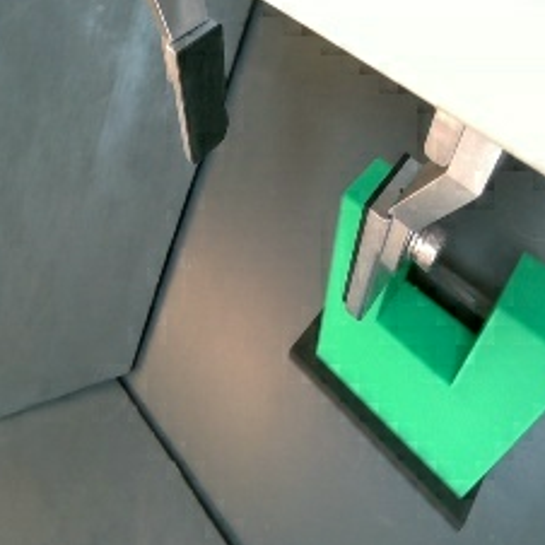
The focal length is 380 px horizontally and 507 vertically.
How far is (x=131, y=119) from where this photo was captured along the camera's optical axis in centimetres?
30.9

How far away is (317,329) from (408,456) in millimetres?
81

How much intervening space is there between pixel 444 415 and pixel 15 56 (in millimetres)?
351

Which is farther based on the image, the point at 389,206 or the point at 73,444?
the point at 73,444

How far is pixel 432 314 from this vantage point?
0.20m

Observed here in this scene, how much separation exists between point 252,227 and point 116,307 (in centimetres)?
14.7

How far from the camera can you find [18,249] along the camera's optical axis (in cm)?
32.3

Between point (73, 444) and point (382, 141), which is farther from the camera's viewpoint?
point (73, 444)

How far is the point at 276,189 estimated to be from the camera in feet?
0.97

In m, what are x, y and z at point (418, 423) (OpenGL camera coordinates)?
(0.078, -0.061, -0.204)

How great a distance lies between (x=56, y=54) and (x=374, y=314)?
282 millimetres

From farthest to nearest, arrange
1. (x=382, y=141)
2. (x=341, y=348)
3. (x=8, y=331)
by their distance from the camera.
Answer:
(x=8, y=331), (x=382, y=141), (x=341, y=348)

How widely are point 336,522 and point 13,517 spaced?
0.28m

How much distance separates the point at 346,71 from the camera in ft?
0.89

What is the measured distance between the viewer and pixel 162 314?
35.8 cm

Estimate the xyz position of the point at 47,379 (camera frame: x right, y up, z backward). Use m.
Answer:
(-0.223, -0.080, -0.358)

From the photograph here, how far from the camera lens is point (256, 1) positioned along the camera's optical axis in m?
0.31

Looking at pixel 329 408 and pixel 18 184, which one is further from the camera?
pixel 18 184

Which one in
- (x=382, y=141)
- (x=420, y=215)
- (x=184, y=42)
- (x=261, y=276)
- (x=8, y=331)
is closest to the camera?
(x=420, y=215)

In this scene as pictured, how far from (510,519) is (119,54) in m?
0.36

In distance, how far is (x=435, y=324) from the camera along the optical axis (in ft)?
0.64

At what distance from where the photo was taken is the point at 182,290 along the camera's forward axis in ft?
1.13

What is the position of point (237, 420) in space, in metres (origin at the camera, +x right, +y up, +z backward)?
(-0.030, -0.094, -0.314)
